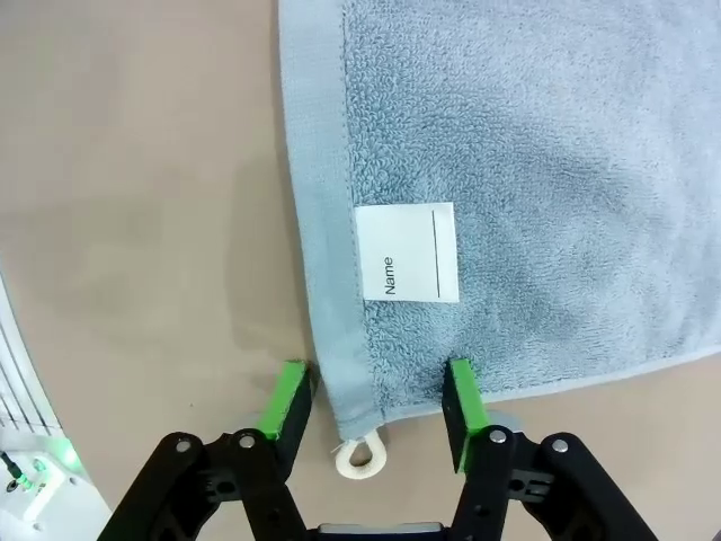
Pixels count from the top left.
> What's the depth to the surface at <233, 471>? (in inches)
~3.5 inches
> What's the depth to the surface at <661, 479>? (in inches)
~7.9 inches
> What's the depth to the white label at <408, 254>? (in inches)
~5.1 inches
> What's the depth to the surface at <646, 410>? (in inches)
~6.7 inches
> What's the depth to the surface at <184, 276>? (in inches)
~5.3 inches
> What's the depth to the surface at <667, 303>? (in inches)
~5.8 inches
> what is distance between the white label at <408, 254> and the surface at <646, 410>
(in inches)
~6.3 inches
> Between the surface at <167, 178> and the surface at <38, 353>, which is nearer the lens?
The surface at <167, 178>
